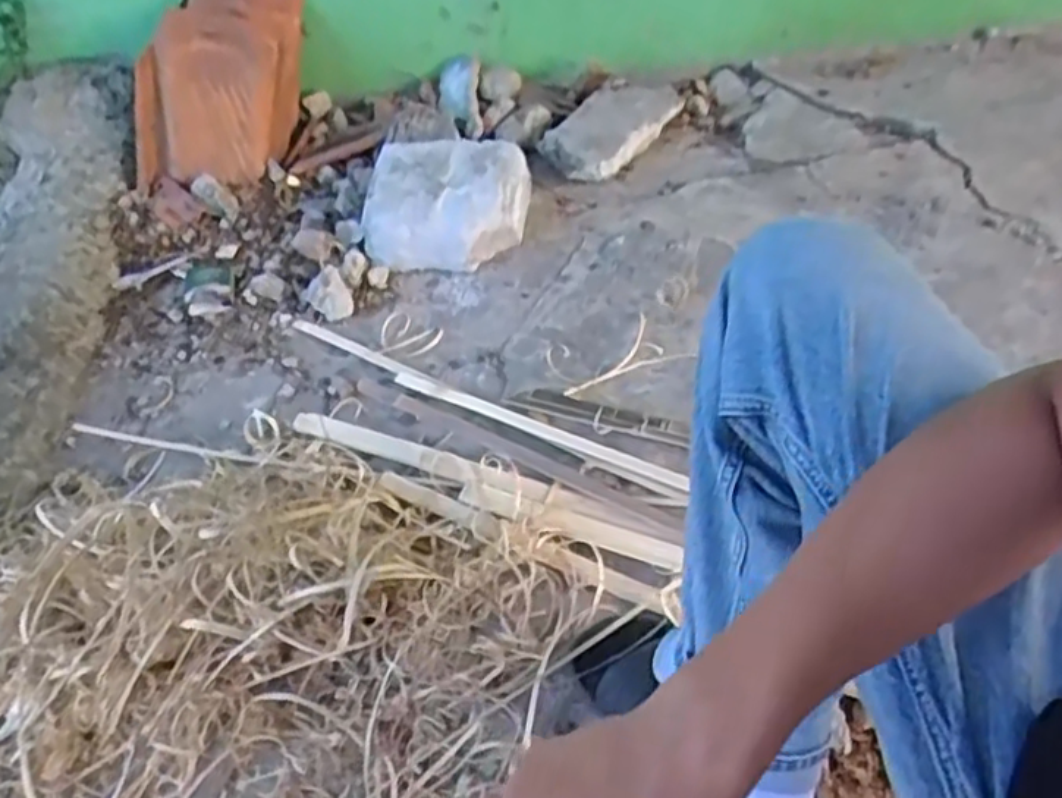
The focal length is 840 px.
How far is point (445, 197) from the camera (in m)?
1.262
